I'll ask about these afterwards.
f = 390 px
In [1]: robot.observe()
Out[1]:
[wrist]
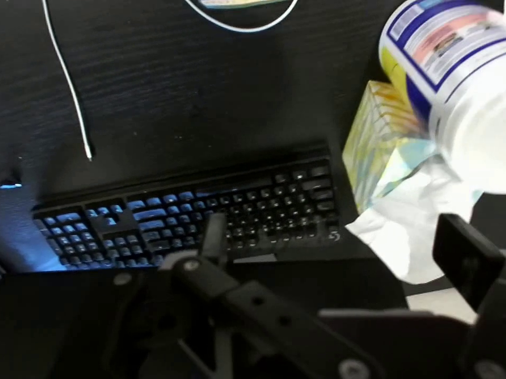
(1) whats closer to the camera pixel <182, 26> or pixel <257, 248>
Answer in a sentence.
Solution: That would be pixel <182, 26>.
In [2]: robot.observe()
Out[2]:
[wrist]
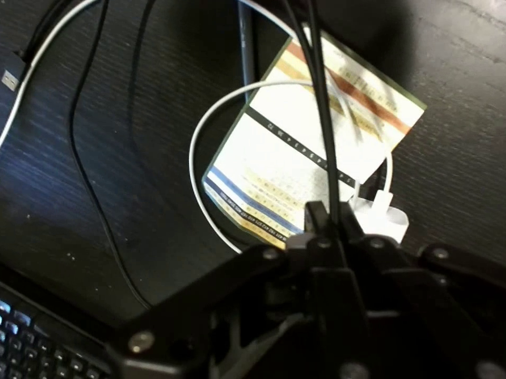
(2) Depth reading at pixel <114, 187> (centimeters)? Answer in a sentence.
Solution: It's roughly 33.9 cm from the lens.
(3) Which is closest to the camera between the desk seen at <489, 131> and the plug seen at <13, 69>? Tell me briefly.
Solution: Looks like the desk.
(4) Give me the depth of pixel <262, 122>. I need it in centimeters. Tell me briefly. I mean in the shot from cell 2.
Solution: About 27.3 cm from the camera.
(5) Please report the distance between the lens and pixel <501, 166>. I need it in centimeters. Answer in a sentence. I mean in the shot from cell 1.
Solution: Pixel <501, 166> sits about 28.1 cm away.
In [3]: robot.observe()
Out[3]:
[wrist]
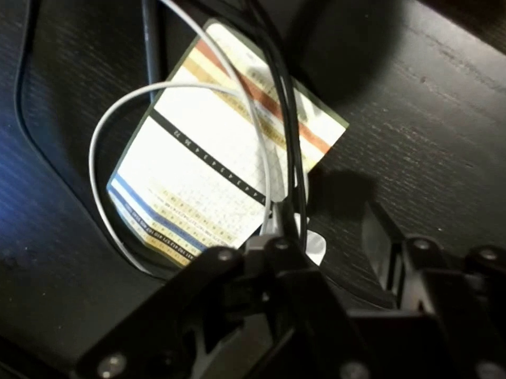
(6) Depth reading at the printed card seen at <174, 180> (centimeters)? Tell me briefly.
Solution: 25.3 cm, roughly.
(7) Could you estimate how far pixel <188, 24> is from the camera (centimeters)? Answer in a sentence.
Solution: The depth is 22.2 cm.
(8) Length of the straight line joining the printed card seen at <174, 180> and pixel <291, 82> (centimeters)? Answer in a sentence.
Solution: It's about 9.7 cm.
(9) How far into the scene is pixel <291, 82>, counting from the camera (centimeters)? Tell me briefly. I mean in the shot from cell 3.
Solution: About 22.2 cm.
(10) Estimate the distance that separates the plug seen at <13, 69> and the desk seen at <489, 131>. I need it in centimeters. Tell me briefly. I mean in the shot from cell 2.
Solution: About 35.7 cm apart.
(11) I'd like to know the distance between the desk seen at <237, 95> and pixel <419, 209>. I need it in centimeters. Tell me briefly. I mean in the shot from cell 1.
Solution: Estimated: 25.2 cm.
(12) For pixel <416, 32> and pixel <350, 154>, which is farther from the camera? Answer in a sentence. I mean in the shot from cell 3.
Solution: Pixel <350, 154> is further.
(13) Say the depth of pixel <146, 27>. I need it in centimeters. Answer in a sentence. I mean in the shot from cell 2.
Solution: The camera is 27.6 cm from pixel <146, 27>.
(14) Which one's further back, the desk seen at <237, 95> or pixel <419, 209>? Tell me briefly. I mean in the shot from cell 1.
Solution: the desk seen at <237, 95>
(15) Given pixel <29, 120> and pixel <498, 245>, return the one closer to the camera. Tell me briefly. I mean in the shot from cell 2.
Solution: Pixel <498, 245>, it seems.
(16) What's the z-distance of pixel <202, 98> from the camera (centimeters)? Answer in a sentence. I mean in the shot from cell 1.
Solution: It's about 47.5 cm away.
